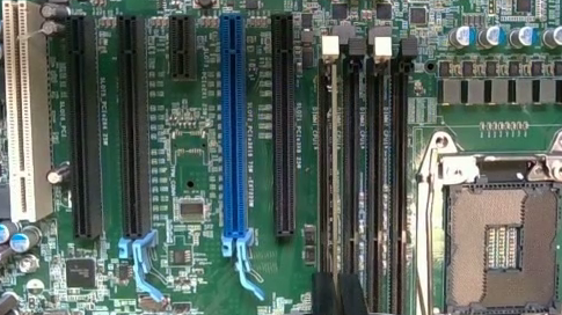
Give me the width of the bare processor socket, please. Use millimeters.

49

Need depth of the bare processor socket from the camera. Use millimeters.

202

how far is it the bare processor socket at column 502, row 247 to the white end clips at column 331, row 44
Use millimeters.

118

